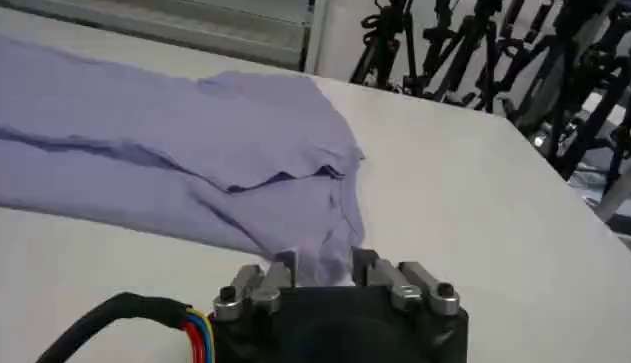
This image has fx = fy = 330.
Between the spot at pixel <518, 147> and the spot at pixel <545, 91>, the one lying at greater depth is the spot at pixel <545, 91>.
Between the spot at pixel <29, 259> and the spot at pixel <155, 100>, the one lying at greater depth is the spot at pixel <155, 100>.
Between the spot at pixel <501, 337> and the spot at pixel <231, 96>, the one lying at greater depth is the spot at pixel <231, 96>.
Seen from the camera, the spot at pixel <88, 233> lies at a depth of 24.7 cm.
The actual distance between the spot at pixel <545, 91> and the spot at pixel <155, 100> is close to 119.4 cm.
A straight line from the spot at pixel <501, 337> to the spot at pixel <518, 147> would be 39.3 cm long.
